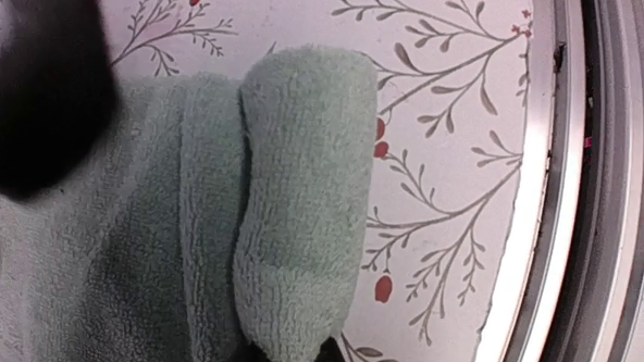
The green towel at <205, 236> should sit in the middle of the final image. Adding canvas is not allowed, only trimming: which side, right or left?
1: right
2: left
1

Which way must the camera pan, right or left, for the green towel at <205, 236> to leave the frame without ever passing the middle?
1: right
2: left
1

